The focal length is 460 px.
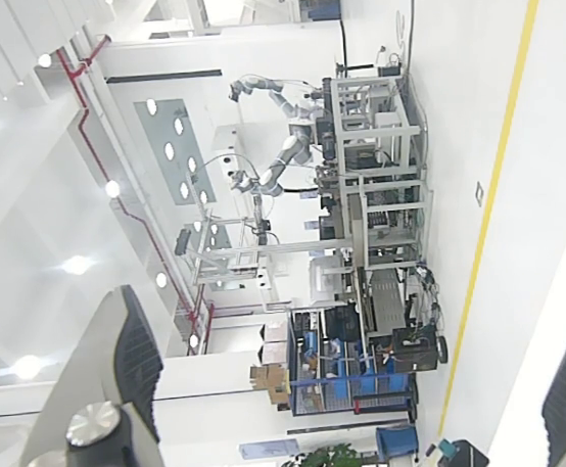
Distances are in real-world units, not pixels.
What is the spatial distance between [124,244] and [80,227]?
0.694 m

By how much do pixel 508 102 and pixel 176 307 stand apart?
615.7cm

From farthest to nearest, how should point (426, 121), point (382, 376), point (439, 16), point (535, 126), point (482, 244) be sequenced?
1. point (382, 376)
2. point (426, 121)
3. point (439, 16)
4. point (482, 244)
5. point (535, 126)

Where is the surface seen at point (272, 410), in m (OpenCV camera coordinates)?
(-0.099, 2.321, 5.915)

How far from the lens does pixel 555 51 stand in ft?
5.564

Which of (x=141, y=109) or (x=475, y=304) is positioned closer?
(x=475, y=304)

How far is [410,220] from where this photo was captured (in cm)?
444.5

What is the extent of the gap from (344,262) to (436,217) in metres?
1.289

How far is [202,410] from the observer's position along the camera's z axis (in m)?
6.200

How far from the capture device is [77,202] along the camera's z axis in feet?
19.085

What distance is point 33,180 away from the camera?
521.4 cm

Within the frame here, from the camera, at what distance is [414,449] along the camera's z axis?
5455 mm

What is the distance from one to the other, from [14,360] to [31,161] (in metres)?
1.958

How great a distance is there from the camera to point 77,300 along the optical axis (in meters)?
5.767

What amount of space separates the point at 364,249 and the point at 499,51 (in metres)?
2.492

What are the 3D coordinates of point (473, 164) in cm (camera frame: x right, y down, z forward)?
(124.2, -44.6, 280.2)

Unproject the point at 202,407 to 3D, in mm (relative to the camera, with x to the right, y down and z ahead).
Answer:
(-1020, 2344, 6216)

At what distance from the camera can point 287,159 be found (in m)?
4.184

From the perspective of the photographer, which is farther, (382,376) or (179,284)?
(179,284)

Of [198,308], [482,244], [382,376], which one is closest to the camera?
[482,244]

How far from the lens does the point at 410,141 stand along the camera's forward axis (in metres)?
4.157

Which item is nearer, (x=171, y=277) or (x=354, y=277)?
(x=354, y=277)

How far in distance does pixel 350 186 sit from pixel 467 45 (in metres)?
1.762
